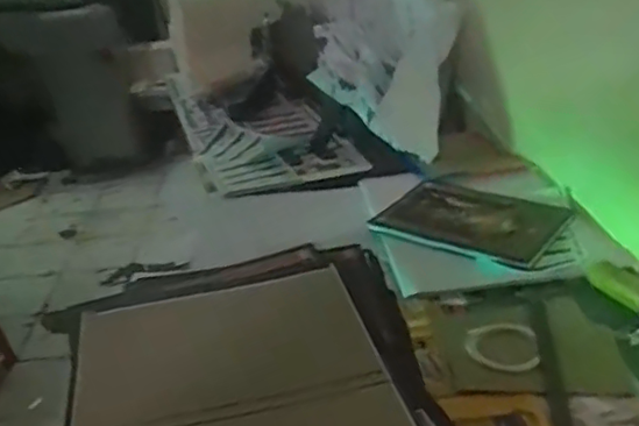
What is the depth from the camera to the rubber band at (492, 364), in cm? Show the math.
Opposite edges: (464, 341), (535, 341)
Real size parallel to the image plane ≈ 9.6 cm
Size in the image = 535 − 464 = 71 px
Focal length ≈ 700 px
Distance = focal length × real size / size in the image = 700 × 9.6 / 71 = 94.6 cm
